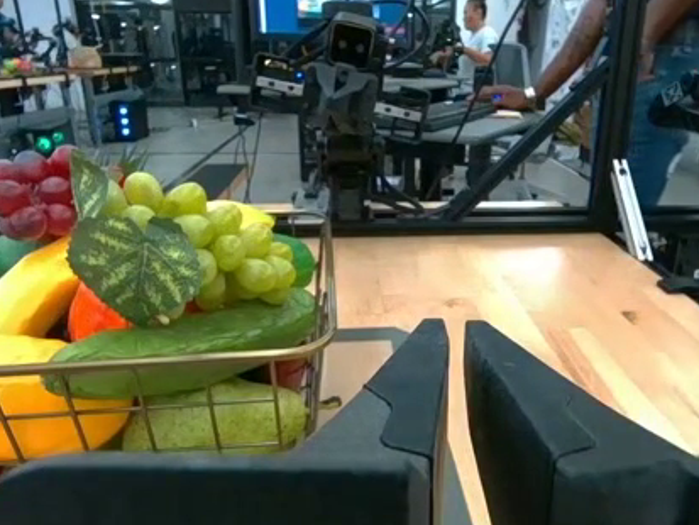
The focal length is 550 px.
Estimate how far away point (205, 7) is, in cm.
508.4
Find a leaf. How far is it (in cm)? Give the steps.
Position in the image: (137, 266)
Edge pixels: (134, 224), (134, 322)
Size in pixels = 322 − 224 = 98 px
Real size ≈ 4.8 cm
Depth = focal length × real size ÷ size in pixels = 550 × 4.8 ÷ 98 = 26.9 cm
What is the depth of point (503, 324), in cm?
51.3
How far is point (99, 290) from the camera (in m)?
0.25
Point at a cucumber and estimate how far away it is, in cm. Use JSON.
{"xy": [254, 326], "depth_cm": 30.4}
